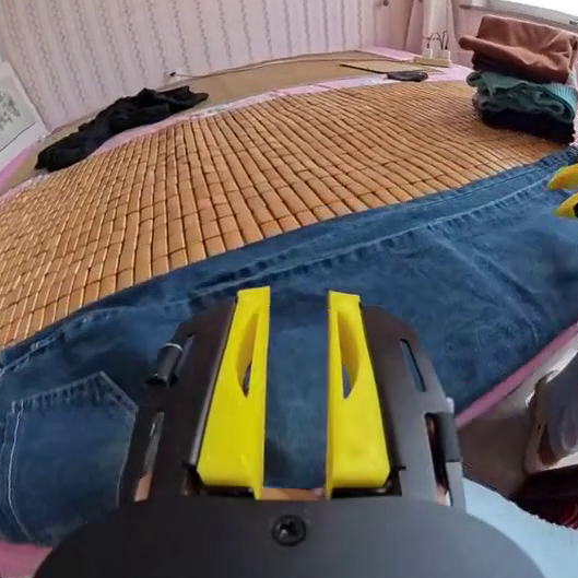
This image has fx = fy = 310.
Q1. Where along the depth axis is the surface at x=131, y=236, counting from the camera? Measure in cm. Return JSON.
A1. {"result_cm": 49.9}

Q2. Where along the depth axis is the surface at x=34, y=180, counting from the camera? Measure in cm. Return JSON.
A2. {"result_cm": 89.7}

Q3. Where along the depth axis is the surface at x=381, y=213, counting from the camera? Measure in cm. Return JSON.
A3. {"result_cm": 41.6}

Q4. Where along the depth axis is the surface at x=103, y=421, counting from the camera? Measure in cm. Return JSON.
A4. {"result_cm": 23.4}

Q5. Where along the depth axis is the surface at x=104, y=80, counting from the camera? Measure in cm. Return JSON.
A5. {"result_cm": 157.9}

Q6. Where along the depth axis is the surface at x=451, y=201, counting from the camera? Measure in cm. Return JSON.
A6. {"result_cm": 42.3}

